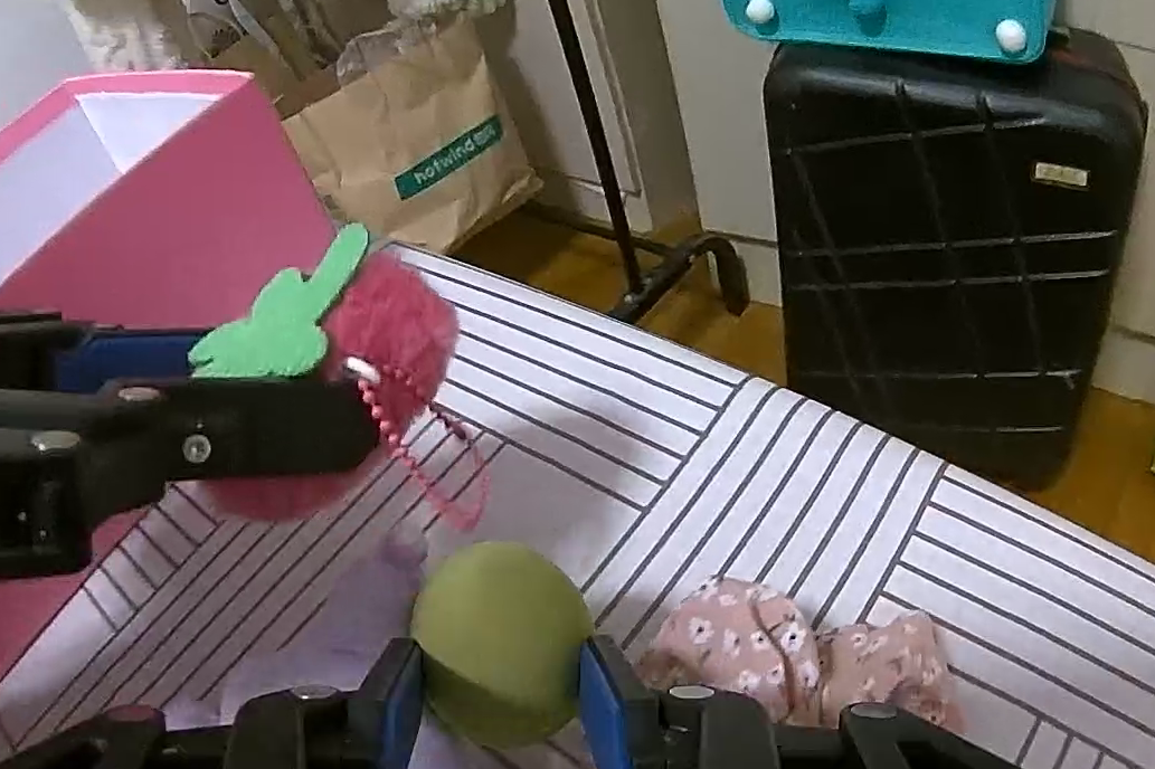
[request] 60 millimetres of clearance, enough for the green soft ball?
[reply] Yes.
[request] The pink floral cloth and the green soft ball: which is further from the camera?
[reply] The pink floral cloth.
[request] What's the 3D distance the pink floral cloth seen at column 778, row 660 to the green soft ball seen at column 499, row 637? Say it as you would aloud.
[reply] Sixty-two millimetres.
